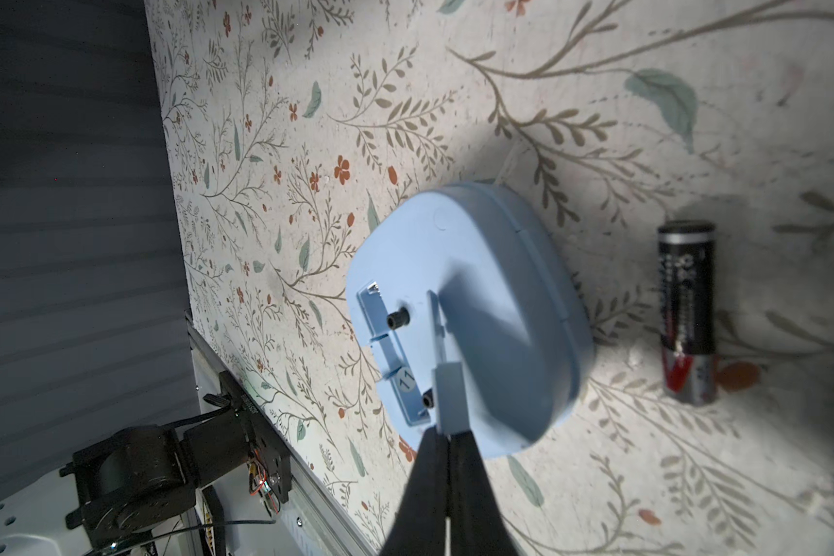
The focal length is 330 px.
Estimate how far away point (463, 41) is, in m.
0.136
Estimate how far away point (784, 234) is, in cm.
8.4
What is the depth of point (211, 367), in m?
0.535
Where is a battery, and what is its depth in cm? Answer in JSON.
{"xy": [687, 311], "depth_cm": 8.9}
